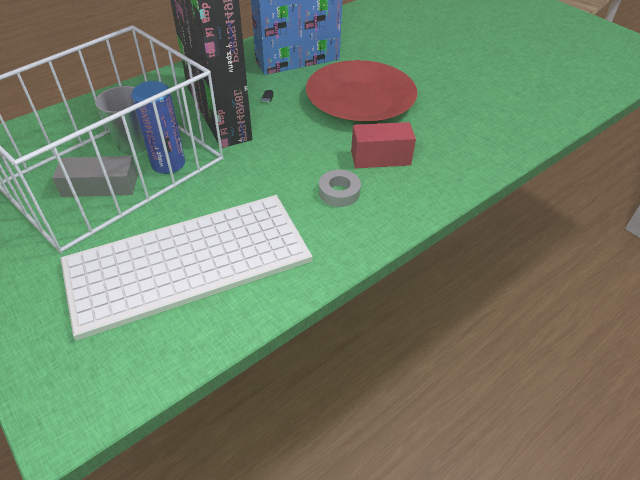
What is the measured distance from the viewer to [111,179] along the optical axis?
764mm

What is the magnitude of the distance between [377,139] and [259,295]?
1.003 ft

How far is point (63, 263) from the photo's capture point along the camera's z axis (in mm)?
679

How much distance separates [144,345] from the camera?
616 millimetres

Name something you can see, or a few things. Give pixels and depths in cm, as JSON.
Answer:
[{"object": "plate", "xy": [361, 90], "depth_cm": 98.2}]

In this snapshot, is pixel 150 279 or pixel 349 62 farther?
pixel 349 62

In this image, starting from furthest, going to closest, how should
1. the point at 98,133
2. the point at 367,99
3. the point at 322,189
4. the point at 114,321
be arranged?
the point at 367,99 > the point at 98,133 > the point at 322,189 > the point at 114,321

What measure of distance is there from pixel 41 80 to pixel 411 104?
6.020 feet

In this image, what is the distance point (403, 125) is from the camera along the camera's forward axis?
0.83 metres

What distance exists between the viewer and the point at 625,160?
1.86m

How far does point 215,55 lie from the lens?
75.1cm

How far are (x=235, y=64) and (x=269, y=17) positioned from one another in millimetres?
223

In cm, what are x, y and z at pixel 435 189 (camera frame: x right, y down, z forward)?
(17.6, -7.7, 80.6)

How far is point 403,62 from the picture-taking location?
106.1 centimetres

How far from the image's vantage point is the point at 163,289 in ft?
2.13

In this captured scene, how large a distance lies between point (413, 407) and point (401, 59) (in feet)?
2.54

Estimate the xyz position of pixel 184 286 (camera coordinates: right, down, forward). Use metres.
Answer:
(-0.167, 0.057, 0.654)

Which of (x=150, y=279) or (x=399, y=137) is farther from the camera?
(x=399, y=137)
